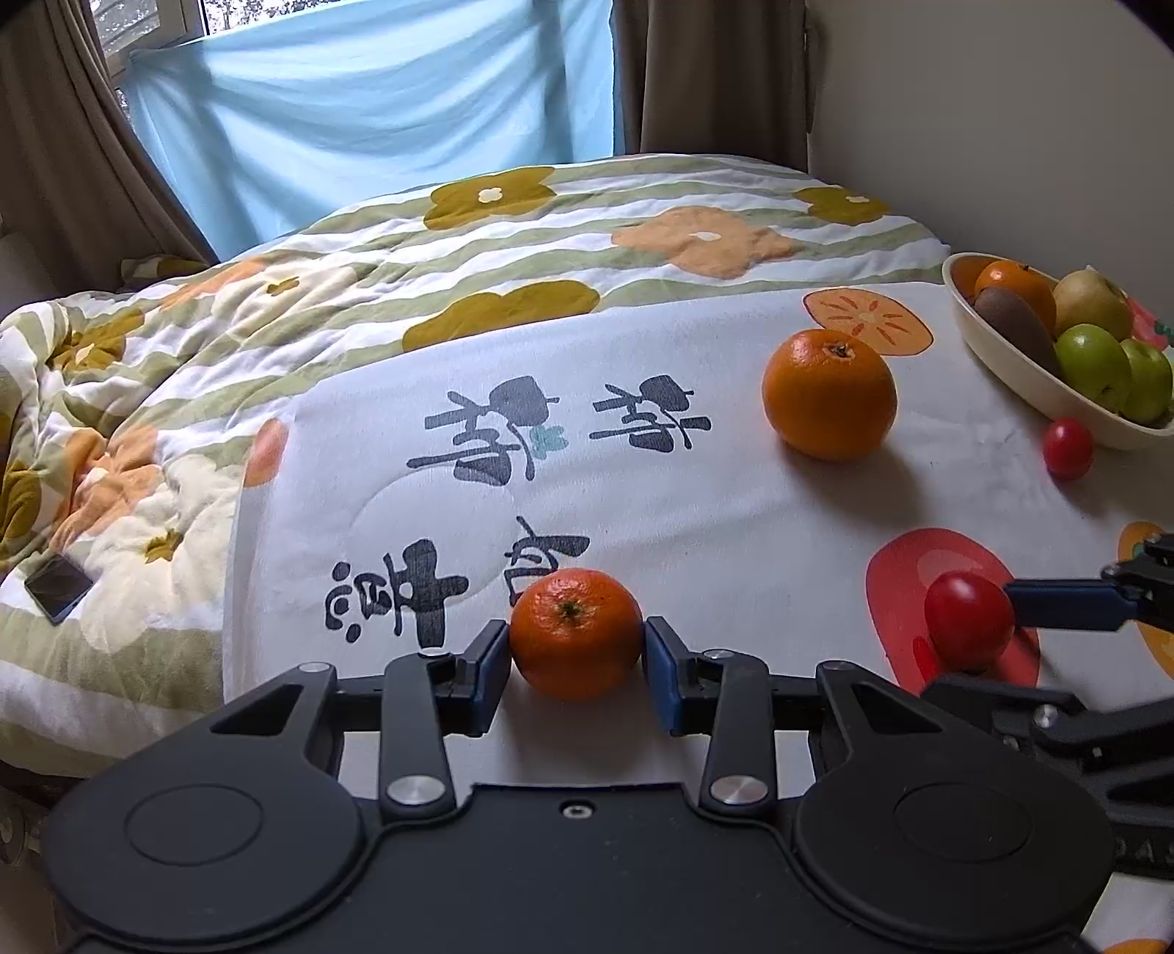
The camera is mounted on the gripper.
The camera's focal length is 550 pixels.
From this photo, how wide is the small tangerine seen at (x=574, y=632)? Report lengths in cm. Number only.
3.5
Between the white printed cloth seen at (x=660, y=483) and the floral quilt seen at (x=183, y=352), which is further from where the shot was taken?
floral quilt
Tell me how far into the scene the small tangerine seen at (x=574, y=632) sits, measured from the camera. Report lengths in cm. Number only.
13.5
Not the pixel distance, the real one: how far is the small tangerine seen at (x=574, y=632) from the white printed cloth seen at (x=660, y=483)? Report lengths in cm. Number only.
9.5
